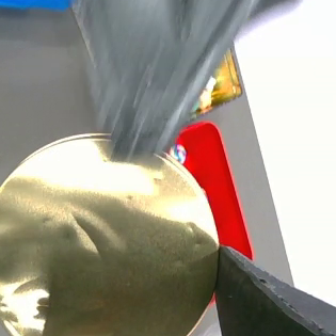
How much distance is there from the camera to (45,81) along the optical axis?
1.299 feet

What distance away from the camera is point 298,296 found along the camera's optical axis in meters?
0.100

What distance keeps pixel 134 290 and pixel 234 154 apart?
48.1cm

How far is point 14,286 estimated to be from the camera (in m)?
0.133

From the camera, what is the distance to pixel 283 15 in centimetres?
58.8

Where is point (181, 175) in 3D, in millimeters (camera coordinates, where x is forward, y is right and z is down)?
(139, 4, 3)

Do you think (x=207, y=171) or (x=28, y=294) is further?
(x=207, y=171)

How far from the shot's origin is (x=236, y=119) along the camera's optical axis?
2.021 ft

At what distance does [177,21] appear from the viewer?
0.095m

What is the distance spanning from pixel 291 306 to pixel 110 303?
65 millimetres

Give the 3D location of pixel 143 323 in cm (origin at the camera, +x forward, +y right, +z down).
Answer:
(13.9, -0.8, 5.3)

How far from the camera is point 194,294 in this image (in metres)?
0.140

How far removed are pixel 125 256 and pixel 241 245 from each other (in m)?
0.395

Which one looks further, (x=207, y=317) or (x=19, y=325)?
(x=207, y=317)

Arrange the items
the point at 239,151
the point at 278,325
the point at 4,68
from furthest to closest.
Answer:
the point at 239,151
the point at 4,68
the point at 278,325

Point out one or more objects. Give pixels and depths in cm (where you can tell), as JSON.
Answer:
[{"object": "red tray", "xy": [209, 185]}, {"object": "round gold lid", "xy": [98, 253], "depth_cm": 13.5}]

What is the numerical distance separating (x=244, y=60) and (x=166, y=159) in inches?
21.09

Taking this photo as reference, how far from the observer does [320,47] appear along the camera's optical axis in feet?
1.867
